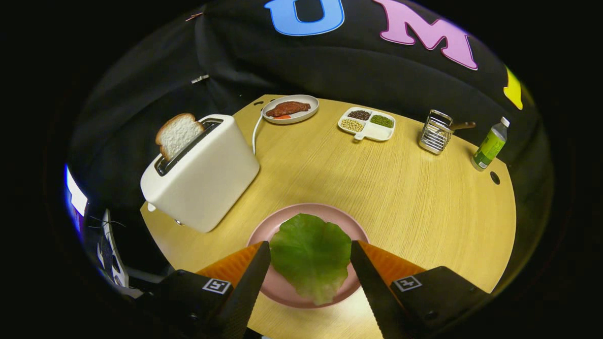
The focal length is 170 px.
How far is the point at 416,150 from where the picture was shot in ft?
1.185

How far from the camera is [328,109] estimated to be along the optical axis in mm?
533

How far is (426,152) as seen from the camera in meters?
0.353

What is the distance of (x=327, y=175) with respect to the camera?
349 millimetres

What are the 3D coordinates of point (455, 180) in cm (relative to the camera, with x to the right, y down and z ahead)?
(37.8, 2.1, 27.9)

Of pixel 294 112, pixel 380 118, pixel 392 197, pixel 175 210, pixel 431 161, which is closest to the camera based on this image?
pixel 175 210

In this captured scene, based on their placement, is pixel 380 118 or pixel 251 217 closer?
pixel 251 217

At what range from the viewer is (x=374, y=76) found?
0.447 meters

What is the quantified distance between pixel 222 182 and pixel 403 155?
408 mm

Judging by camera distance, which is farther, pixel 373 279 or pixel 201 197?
pixel 201 197

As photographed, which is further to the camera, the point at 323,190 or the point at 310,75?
the point at 310,75

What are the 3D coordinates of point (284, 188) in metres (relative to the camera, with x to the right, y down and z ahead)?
(-0.035, 0.044, 0.343)

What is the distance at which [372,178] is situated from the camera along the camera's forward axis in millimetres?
328

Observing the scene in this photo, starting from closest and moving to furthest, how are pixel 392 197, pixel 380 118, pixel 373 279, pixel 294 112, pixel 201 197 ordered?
pixel 373 279 < pixel 201 197 < pixel 392 197 < pixel 380 118 < pixel 294 112

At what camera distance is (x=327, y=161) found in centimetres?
37.7

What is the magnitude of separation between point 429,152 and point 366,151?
0.614 feet

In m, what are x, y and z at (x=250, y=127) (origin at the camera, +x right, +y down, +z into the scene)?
(-0.170, -0.162, 0.524)

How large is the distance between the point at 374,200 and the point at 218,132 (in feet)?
1.019

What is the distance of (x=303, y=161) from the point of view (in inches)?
15.24

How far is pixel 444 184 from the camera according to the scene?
0.924 feet

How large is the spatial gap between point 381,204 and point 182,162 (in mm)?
353

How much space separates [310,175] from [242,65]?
0.729 metres

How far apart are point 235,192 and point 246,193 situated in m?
0.031
